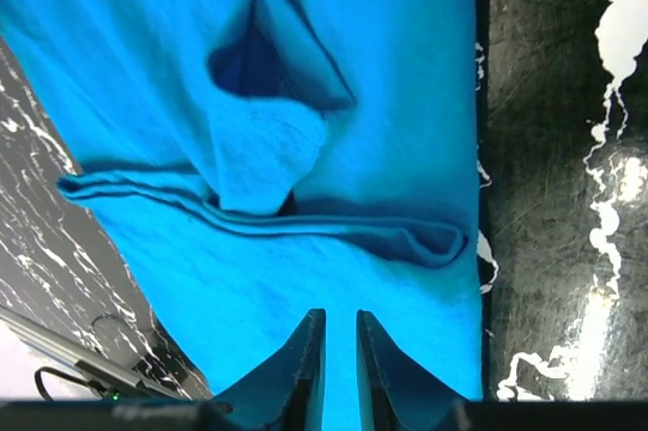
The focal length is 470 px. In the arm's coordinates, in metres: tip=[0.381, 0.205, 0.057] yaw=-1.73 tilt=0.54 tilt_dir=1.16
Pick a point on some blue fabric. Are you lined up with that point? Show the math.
Blue fabric: pixel (209, 92)
Where the gripper would land: (378, 267)
Offset right in the picture ~ -0.056 m
Offset up in the picture ~ 0.056 m
Picture right, in the arm's axes = (cos(yaw), sin(yaw)) = (cos(-1.73), sin(-1.73)) = (-0.159, -0.987)
Picture up, in the arm's axes = (-sin(yaw), cos(yaw)) = (0.987, -0.159)
Move = offset right * picture right + offset up * picture up = -0.056 * (-0.159, -0.987) + 0.056 * (0.987, -0.159) = (0.064, 0.046) m
New position = tip + move = (0.381, 0.205) + (0.064, 0.046) = (0.445, 0.251) m
Distance to move = sqrt(0.064**2 + 0.046**2) = 0.079 m
Lined up (within 0.02 m)? 0.079 >= 0.02, so no
